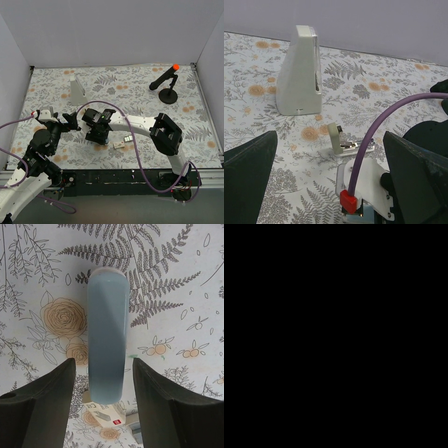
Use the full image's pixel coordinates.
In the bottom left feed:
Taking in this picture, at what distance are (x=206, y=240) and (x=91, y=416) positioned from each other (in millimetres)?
227

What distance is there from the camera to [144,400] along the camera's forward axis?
0.102 metres

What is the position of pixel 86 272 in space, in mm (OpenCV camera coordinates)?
(-20, -50, 145)

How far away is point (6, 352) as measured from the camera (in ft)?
0.594

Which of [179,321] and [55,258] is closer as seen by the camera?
[55,258]

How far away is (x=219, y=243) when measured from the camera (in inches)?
5.46

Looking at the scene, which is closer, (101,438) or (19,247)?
(19,247)

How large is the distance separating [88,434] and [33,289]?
214 mm

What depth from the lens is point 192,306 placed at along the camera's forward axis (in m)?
0.164

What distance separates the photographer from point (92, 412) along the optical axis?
0.208m

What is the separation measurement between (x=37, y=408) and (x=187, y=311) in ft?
0.481

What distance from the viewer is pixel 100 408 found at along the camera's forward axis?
0.662 ft

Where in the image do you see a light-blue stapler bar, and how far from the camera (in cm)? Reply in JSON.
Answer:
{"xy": [106, 350], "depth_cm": 13.1}

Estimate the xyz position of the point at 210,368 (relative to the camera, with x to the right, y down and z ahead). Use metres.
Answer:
(0.107, 0.035, 0.202)

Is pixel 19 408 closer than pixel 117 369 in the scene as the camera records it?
Yes

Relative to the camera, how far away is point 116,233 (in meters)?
0.132

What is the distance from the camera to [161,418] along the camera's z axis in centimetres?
7.1

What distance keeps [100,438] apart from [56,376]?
0.212 meters
